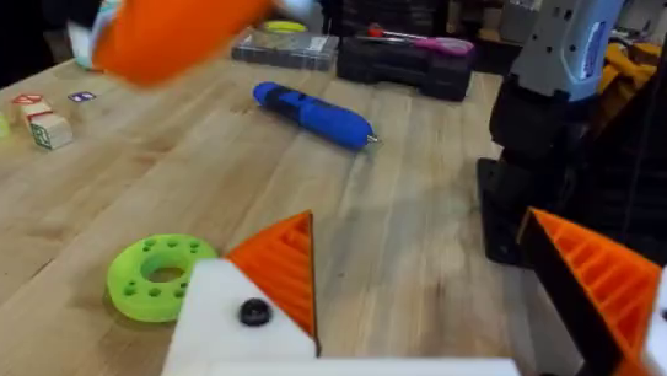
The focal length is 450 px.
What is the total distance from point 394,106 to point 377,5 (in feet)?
3.837

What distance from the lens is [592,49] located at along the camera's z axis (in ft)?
1.281

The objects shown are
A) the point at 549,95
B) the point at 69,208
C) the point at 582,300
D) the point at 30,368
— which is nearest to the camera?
the point at 582,300

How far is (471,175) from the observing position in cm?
58.2

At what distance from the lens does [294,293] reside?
0.470 ft

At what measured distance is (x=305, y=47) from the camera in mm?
850

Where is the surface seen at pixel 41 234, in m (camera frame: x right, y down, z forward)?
(-0.274, 0.043, 0.406)

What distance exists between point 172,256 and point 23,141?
1.025 feet

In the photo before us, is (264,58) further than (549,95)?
Yes

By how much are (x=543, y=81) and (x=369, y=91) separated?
1.338 ft

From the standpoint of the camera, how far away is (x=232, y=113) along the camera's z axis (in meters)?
0.661

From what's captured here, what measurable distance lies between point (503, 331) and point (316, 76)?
0.579 metres

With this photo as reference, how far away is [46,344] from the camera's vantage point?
31.2 cm

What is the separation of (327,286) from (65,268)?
0.745 feet

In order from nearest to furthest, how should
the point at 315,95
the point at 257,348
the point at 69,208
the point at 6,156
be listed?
the point at 257,348
the point at 69,208
the point at 6,156
the point at 315,95

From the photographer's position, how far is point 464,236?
47.2 centimetres

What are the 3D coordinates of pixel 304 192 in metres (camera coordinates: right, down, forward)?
(-0.034, 0.005, 0.508)

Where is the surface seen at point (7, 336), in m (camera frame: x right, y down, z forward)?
(-0.239, 0.108, 0.314)

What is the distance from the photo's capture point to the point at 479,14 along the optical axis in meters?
1.856

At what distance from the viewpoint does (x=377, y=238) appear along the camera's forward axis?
1.484ft

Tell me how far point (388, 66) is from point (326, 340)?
0.565 meters

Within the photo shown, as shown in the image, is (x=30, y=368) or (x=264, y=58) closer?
(x=30, y=368)
